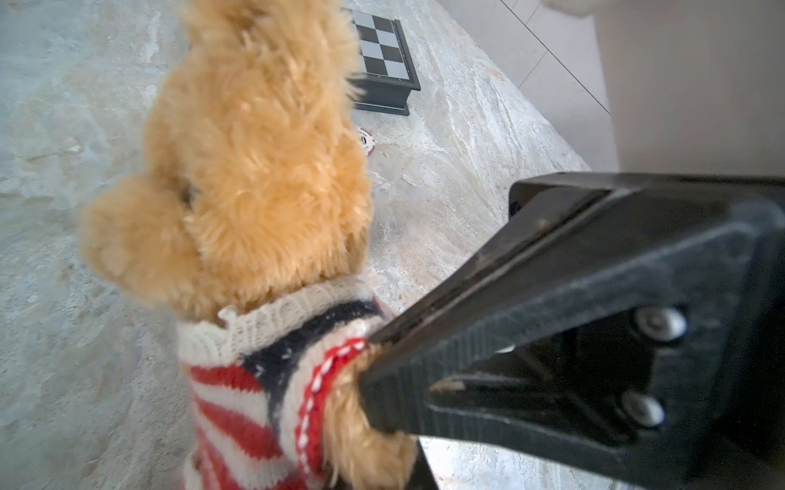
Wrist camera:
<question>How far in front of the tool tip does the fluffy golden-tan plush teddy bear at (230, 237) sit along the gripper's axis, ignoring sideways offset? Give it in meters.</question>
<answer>Still 0.014 meters.</answer>
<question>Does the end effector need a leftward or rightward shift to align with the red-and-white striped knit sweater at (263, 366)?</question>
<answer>It's left for the red-and-white striped knit sweater at (263, 366).</answer>
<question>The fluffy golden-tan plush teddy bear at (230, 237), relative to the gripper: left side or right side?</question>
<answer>Should be left.</answer>
